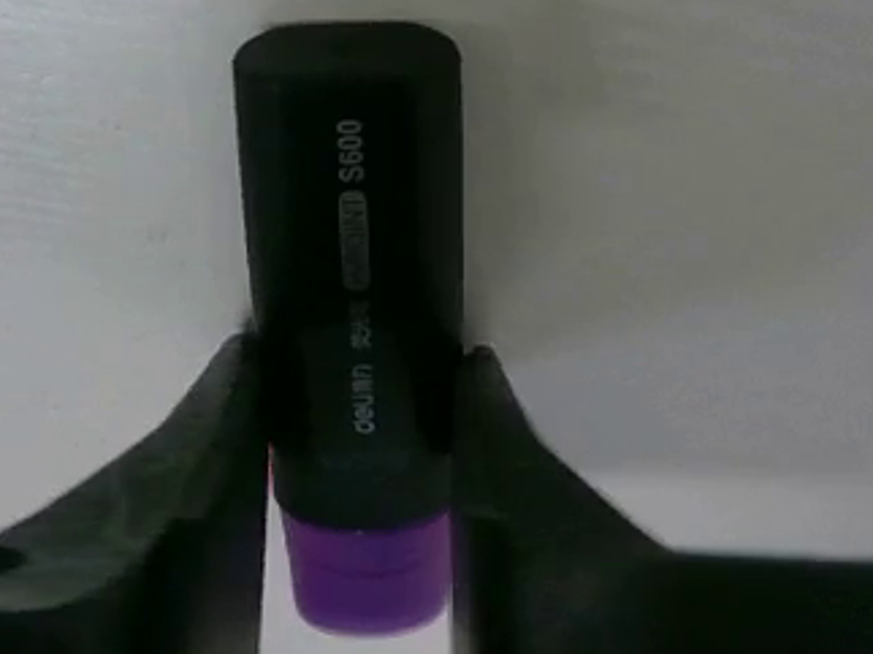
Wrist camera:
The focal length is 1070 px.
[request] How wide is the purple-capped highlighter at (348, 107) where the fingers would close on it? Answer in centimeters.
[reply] 2.4
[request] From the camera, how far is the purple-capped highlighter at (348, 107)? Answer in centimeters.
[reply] 10.9
